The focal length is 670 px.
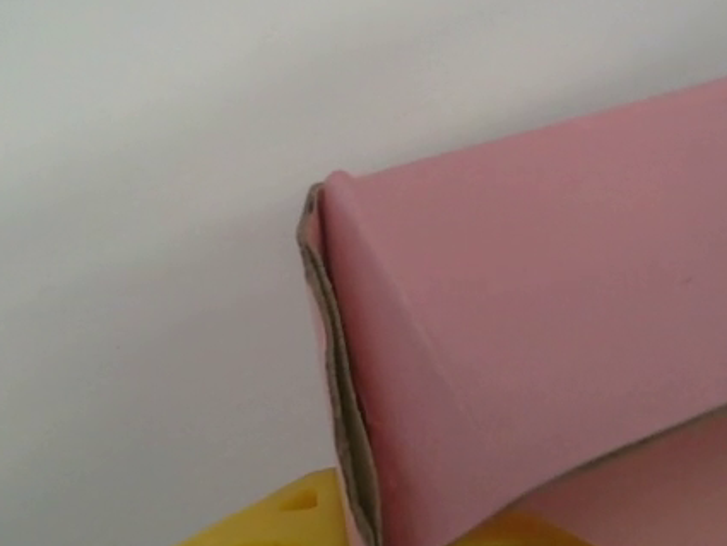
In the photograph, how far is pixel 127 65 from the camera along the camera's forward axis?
21.3 cm

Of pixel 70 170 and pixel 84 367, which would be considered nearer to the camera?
pixel 84 367

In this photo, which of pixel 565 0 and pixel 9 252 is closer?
pixel 9 252

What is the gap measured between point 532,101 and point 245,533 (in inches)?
6.55

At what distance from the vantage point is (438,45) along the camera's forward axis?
0.22 meters

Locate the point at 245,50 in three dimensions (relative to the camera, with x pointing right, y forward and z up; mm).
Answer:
(-38, 216, 72)

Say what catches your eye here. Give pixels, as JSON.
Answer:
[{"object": "box", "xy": [616, 300]}]

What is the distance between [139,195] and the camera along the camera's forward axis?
189 millimetres

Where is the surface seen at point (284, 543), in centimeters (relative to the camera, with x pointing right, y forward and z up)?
(-0.9, 7.3, -2.9)

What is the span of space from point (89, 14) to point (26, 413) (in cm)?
13.8

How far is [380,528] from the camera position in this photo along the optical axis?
0.247 ft

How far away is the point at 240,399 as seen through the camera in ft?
0.53

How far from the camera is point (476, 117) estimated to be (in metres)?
0.20

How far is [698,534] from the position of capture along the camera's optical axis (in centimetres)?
14.5

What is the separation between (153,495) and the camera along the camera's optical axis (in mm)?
150

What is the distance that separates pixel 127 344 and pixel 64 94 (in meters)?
0.09

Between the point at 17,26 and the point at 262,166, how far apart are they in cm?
10.5

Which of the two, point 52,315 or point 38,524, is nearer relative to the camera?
point 38,524
